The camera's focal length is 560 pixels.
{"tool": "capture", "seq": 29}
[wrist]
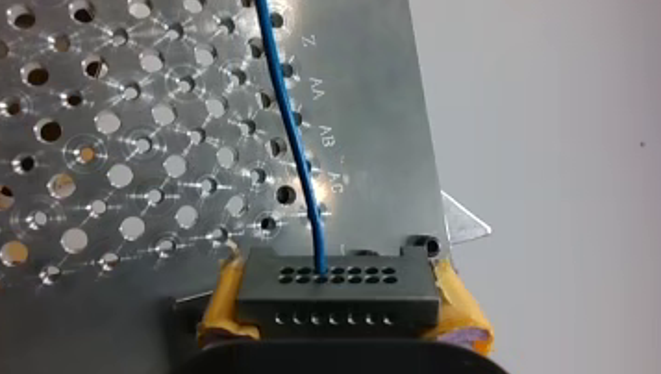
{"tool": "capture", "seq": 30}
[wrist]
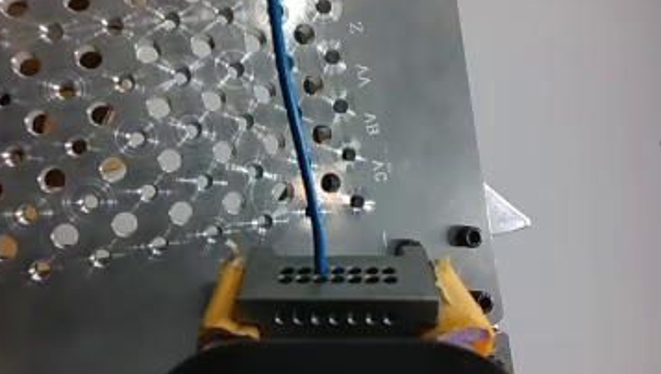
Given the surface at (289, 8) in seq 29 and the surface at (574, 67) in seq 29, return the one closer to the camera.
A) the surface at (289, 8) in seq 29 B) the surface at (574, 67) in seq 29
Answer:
A)
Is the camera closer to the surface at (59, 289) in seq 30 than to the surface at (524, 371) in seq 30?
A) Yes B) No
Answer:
A)
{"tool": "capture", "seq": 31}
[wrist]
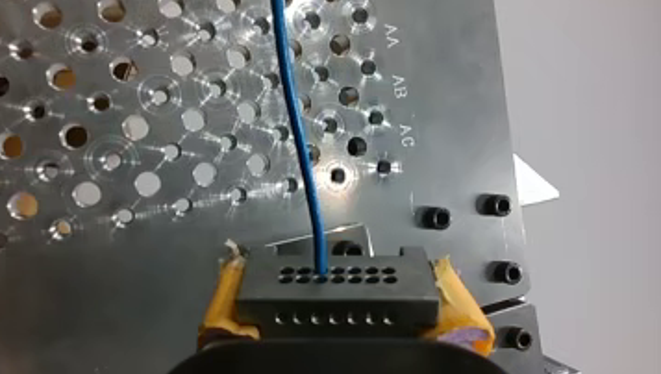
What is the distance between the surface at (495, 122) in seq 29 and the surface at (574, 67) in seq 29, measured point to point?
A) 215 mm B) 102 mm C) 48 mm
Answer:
A)
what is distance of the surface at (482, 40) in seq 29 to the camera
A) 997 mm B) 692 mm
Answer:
A)
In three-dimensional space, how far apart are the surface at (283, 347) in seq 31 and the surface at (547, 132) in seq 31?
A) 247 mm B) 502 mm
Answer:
A)
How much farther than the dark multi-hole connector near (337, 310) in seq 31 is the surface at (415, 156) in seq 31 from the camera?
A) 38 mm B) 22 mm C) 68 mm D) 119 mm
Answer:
D)
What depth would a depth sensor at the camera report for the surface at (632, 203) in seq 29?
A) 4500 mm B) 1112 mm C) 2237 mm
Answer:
B)
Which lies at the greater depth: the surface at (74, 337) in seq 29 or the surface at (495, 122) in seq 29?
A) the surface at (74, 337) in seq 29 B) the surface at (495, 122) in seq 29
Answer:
B)
